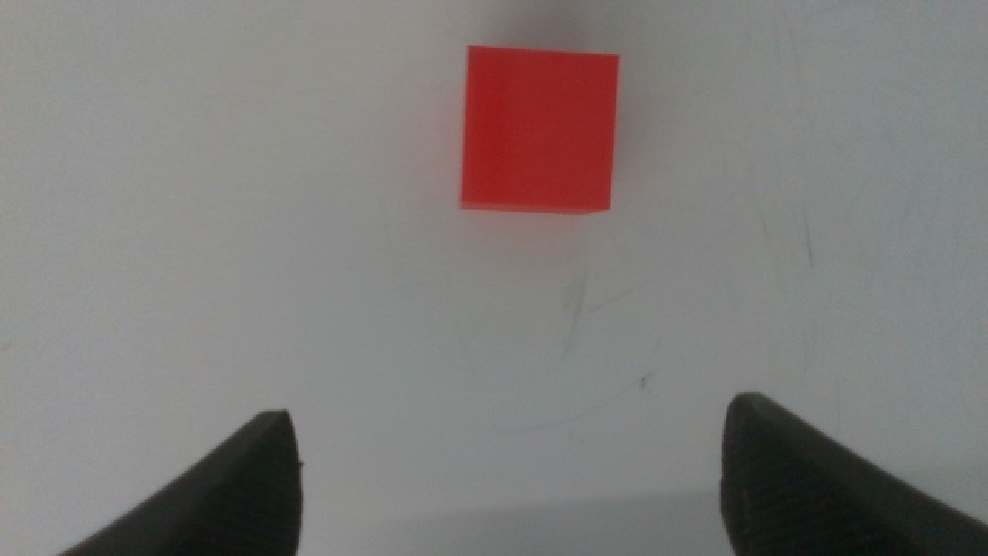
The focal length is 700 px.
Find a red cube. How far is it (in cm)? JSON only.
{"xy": [541, 93], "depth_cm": 21.5}
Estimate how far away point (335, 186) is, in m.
0.267
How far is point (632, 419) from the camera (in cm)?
28.0
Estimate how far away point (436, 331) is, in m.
0.273
